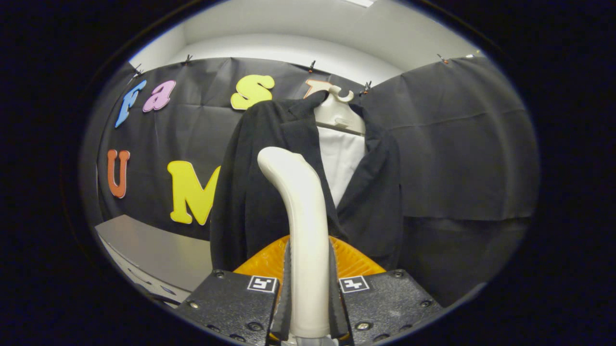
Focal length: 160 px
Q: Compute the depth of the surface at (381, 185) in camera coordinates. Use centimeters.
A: Approximately 31.2 cm
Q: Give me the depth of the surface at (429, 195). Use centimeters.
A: Approximately 40.0 cm
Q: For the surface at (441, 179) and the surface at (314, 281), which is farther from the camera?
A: The surface at (441, 179)
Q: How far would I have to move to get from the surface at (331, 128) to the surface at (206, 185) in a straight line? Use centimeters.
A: Approximately 53.5 cm
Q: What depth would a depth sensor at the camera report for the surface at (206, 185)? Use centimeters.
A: Approximately 51.7 cm
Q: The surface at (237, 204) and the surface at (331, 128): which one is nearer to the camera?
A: The surface at (237, 204)
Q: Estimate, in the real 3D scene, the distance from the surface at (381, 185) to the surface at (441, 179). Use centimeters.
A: Approximately 27.1 cm
